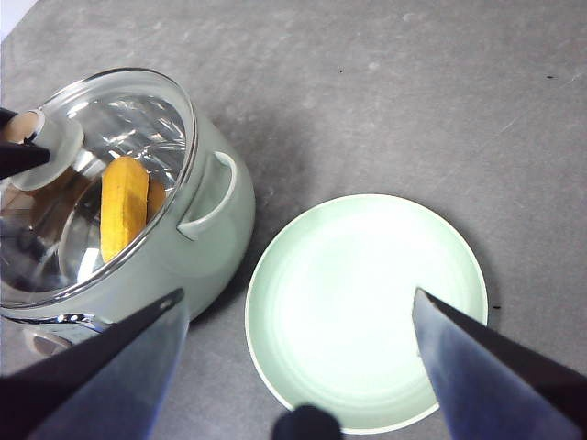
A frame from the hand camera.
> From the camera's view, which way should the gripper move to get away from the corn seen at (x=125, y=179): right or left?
right
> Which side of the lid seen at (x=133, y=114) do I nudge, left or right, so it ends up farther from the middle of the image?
right
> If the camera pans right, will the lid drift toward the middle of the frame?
no
